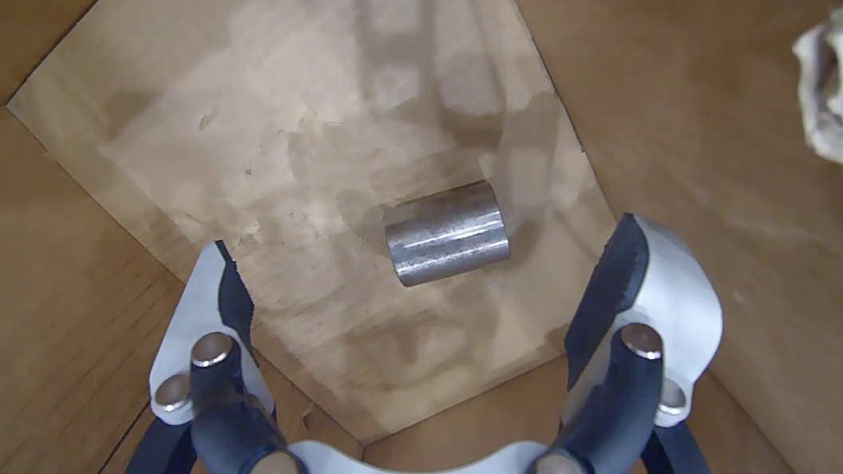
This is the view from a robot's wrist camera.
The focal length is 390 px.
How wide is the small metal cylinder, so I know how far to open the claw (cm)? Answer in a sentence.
I'd estimate 5.7 cm.
